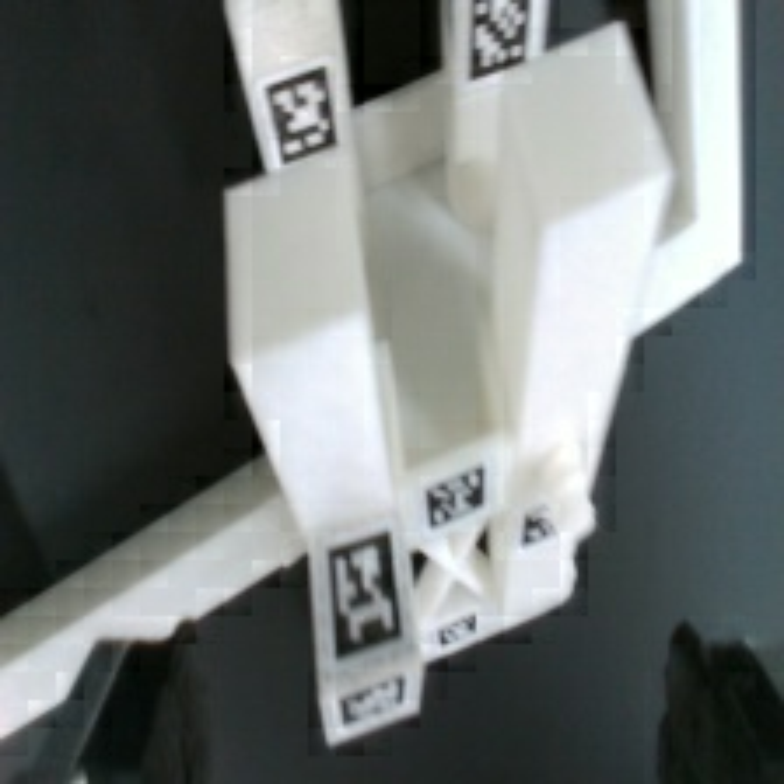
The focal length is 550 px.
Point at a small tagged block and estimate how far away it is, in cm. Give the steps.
Pixel: (369, 663)
Edge pixels: (315, 638), (409, 627)
Span in pixels = √((409 − 315)² + (638 − 627)²) = 95 px
True span ≈ 2.9 cm
Depth = focal length × true span ÷ span in pixels = 550 × 2.9 ÷ 95 = 16.8 cm
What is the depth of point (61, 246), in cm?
24.4
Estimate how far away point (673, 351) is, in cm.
28.9
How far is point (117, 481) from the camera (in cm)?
27.3
